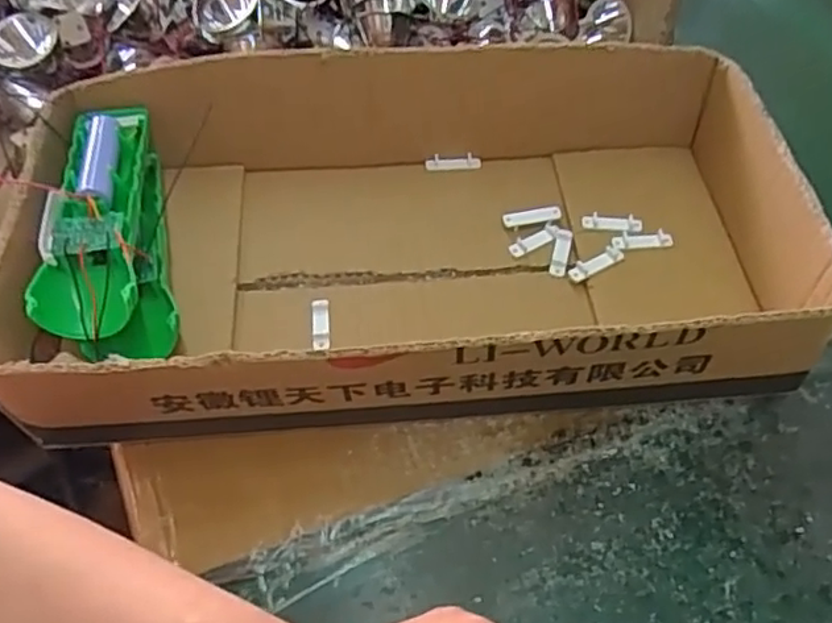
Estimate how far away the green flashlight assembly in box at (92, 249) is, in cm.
43.3
